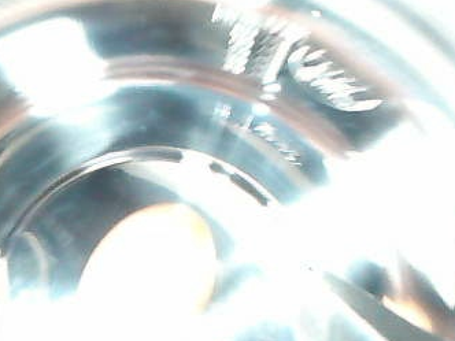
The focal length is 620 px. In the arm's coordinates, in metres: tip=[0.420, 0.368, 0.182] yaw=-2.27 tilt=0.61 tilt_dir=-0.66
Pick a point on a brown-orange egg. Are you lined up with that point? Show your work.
Brown-orange egg: pixel (154, 254)
Spot straight below the gripper: (161, 284)
Error right in the image ~ -0.004 m
Error up in the image ~ 0.012 m
Image right, in the arm's axes = (cos(yaw), sin(yaw)) = (cos(-2.27), sin(-2.27)) = (-0.644, -0.765)
Image up, in the arm's axes = (-sin(yaw), cos(yaw)) = (0.765, -0.644)
Move = error right * image right + error up * image up = -0.004 * (-0.644, -0.765) + 0.012 * (0.765, -0.644) = (0.012, -0.005) m
Target = tip + move = (0.420, 0.368) + (0.012, -0.005) = (0.432, 0.363) m
Distance to move = sqrt(0.012**2 + (-0.005)**2) = 0.013 m
Lined up (within 0.02 m)? 0.013 < 0.02, so yes
